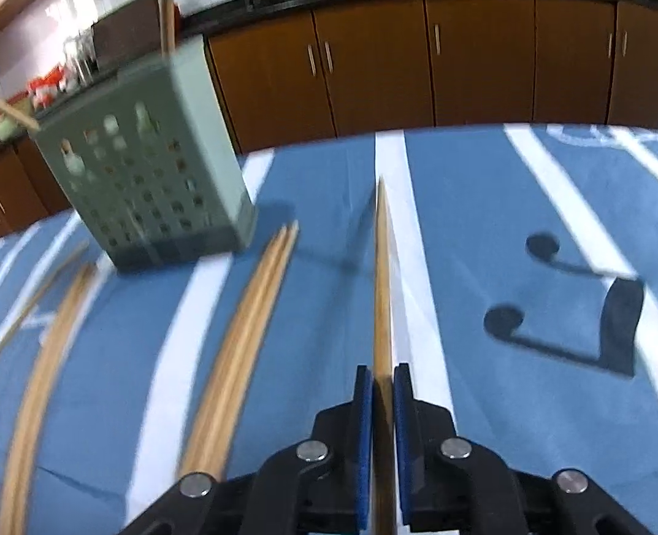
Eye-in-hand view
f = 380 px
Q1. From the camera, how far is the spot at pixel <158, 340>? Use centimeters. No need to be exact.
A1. 22 centimeters

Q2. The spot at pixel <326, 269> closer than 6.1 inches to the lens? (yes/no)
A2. No

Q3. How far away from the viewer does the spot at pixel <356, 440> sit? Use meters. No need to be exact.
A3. 0.08 meters

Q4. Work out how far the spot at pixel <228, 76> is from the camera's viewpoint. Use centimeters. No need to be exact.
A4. 121 centimeters

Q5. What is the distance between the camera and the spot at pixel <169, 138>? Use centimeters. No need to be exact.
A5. 20 centimeters

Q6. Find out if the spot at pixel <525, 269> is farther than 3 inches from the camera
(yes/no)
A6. Yes

